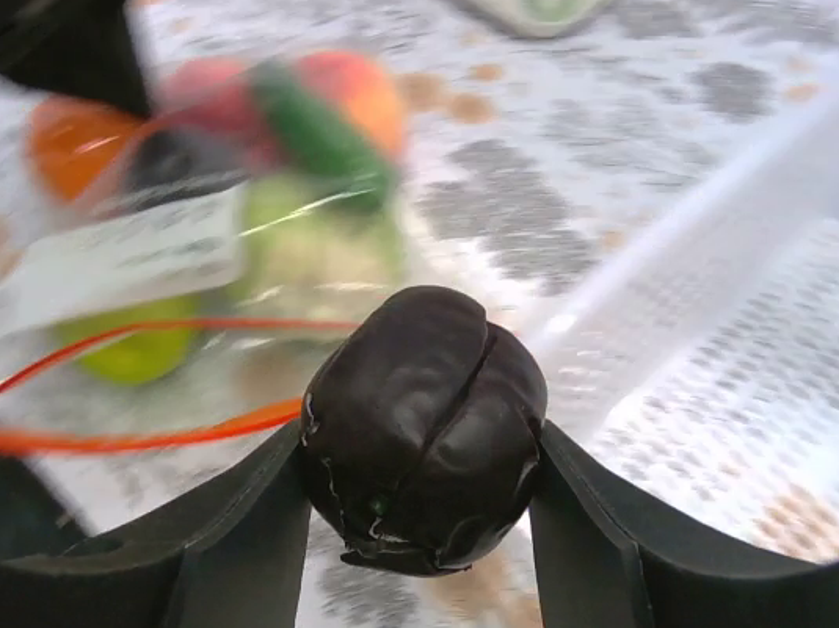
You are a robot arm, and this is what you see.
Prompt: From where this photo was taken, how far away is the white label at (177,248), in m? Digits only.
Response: 0.265

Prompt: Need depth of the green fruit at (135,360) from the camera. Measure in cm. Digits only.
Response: 30.0

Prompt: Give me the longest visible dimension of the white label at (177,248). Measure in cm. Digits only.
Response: 11.2

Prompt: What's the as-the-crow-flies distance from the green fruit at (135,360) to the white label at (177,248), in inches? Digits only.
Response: 2.7

